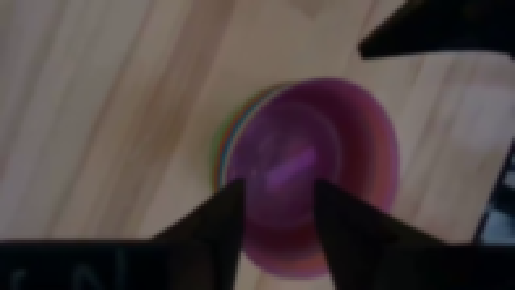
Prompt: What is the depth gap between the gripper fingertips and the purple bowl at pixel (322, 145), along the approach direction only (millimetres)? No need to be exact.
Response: about 85mm

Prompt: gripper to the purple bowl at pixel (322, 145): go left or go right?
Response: right

